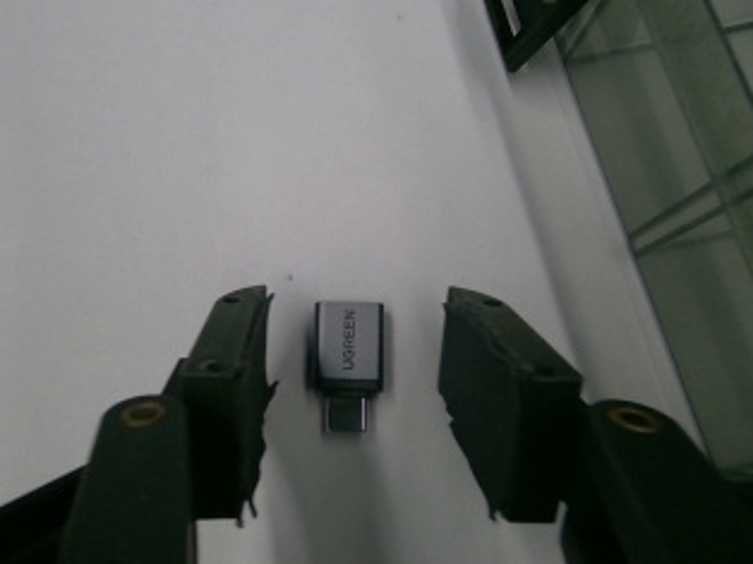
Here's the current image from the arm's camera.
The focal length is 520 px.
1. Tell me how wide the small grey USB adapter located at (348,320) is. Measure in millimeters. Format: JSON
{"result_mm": 14}
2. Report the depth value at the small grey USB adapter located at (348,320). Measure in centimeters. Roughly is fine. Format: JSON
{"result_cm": 11}
